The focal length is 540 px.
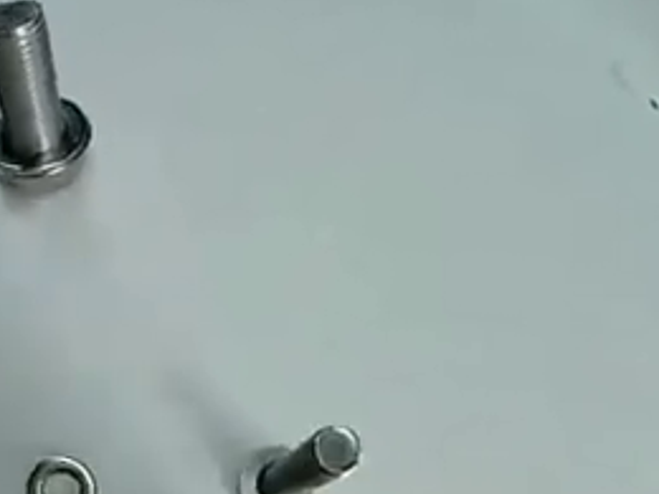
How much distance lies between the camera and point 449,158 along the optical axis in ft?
0.743

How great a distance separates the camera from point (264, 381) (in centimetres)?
15.0

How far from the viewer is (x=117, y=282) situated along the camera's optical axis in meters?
0.153

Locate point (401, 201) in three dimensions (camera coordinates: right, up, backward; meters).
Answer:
(0.028, 0.018, -0.204)

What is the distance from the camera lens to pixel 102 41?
211 mm

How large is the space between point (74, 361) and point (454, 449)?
0.119 meters

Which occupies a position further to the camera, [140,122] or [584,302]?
[584,302]

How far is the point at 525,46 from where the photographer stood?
318mm

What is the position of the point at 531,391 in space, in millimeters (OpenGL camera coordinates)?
(75, -47, -178)

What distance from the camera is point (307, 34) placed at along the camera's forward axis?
248mm

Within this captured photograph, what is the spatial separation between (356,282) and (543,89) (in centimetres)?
20.0

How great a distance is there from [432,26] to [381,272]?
18.0 cm

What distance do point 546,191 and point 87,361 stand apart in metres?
0.209

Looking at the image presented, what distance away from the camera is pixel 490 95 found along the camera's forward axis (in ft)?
0.876

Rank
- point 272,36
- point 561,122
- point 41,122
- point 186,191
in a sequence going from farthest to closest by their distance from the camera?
point 561,122
point 272,36
point 186,191
point 41,122

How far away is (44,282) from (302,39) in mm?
166

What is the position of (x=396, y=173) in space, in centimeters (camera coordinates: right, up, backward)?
(2.7, 2.9, -21.1)

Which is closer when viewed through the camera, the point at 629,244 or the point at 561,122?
the point at 629,244

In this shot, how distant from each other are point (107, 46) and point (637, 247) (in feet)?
0.881

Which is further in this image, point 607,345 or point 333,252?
point 607,345

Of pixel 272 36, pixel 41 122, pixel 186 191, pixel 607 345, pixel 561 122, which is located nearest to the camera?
pixel 41 122

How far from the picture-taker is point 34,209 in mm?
158

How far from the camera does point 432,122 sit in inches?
9.31
